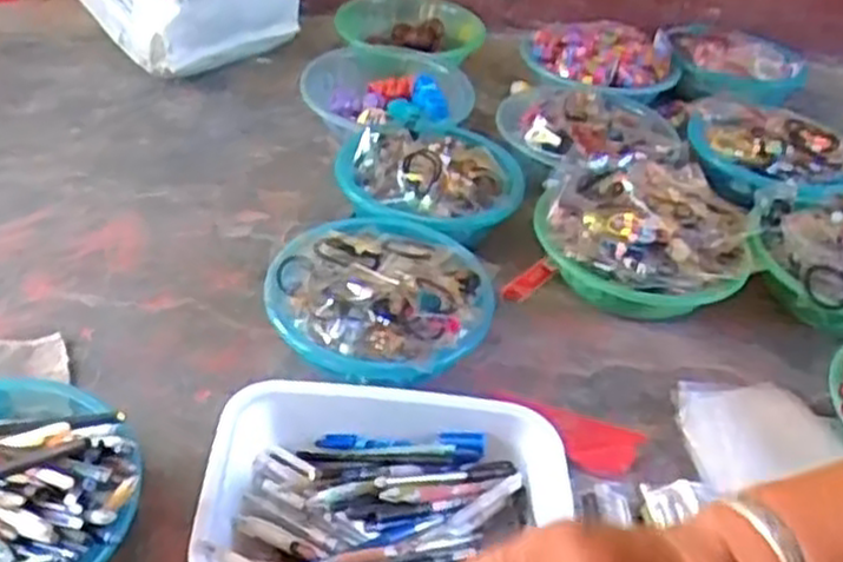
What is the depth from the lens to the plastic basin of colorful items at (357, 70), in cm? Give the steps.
Opposite edges: (300, 93), (470, 81)
Physical size parallel to the image plane ≈ 25.2 cm
Size in the image = sqrt((470 - 300)^2 + (93 - 81)^2) = 170 px
Focal length ≈ 880 px
Distance from the camera = focal length * physical size / size in the image = 880 * 25.2 / 170 = 130.4 cm
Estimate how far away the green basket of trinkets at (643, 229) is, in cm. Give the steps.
Opposite edges: (533, 231), (747, 231)
Physical size parallel to the image plane ≈ 25.0 cm
Size in the image = 747 - 533 = 214 px
Distance from the camera = focal length * physical size / size in the image = 880 * 25.0 / 214 = 102.8 cm
